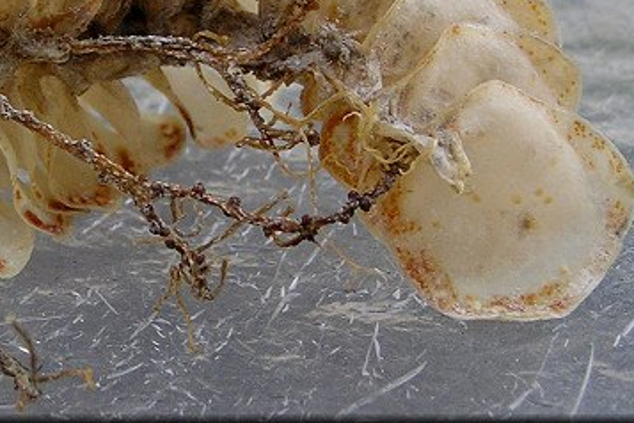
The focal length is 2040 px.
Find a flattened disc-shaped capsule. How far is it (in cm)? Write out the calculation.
Location: (512, 210)
Edge pixels: (402, 267), (618, 153)
Apparent span = sqrt((618 - 402)^2 + (267 - 153)^2) = 244 px
Real span ≈ 1.9 cm
Depth = focal length * real span / apparent span = 2040 * 1.9 / 244 = 15.9 cm
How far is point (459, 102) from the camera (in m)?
0.160
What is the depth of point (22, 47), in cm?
16.7
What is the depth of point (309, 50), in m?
0.168
